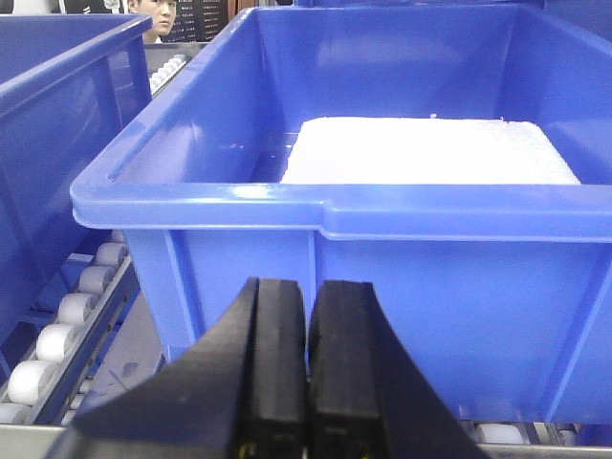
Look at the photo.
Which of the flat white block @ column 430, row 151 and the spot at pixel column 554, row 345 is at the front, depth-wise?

spot at pixel column 554, row 345

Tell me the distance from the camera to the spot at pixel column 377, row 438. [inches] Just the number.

2.8

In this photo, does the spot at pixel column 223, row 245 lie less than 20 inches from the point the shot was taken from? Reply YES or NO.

YES

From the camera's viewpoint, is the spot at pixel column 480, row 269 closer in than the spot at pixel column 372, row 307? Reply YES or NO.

NO

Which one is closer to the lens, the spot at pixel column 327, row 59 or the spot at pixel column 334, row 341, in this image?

spot at pixel column 334, row 341

